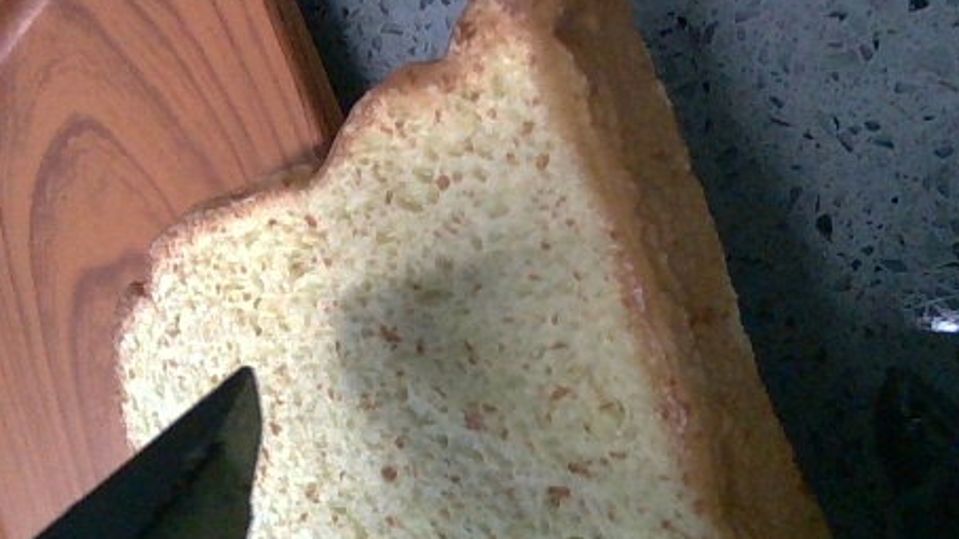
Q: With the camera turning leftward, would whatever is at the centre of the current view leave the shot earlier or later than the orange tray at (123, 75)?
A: earlier
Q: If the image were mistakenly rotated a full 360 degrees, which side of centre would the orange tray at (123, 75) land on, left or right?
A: left
